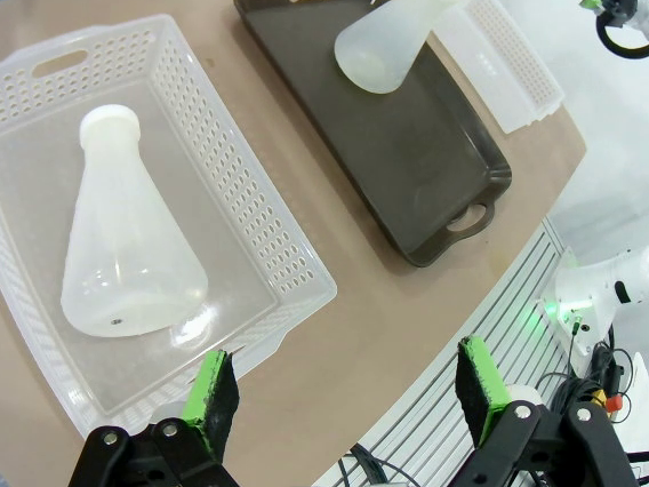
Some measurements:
### Need to know the nearer one: the spot at (130, 415) or the spot at (514, 429).
spot at (514, 429)

### distance camera the spot at (542, 319)
Report lengths in cm. A rough figure will do. Number only.
79

### How much further from the camera does the spot at (224, 191) appear to be than the spot at (627, 478)? Report lengths in cm. A rough figure will do. Number only.
29

### Guess how far the spot at (94, 304) is from the lens. Report lengths in cm. A rough figure will do. Number only.
22

### If I'm looking through this camera, how far away is the spot at (648, 239)? Report lengths in cm. A rough figure will do. Number only.
125

### Report the point-to-point distance between the spot at (648, 239) and the spot at (224, 191). Report lengths in cm. A rough figure will do. Number only.
161

